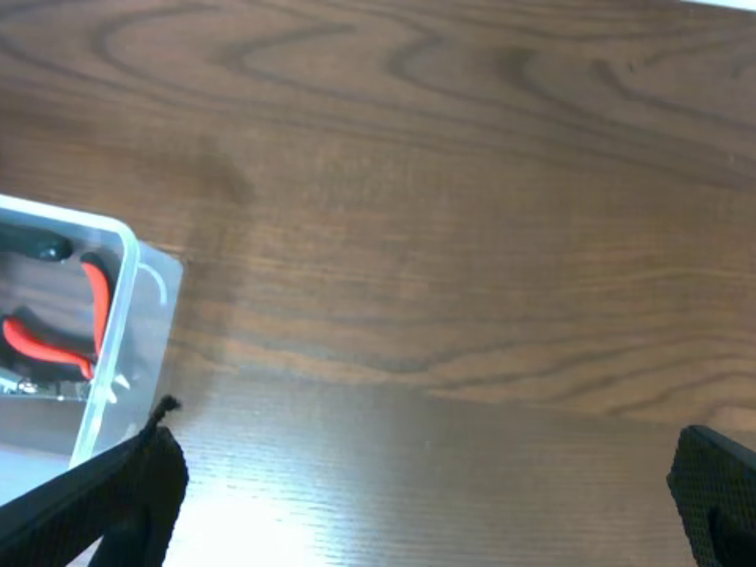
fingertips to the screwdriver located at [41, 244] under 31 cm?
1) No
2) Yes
1
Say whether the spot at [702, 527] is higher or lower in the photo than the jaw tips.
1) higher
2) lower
2
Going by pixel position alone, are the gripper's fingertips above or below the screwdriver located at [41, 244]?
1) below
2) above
1
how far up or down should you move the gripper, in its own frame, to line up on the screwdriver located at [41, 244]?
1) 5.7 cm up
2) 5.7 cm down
2
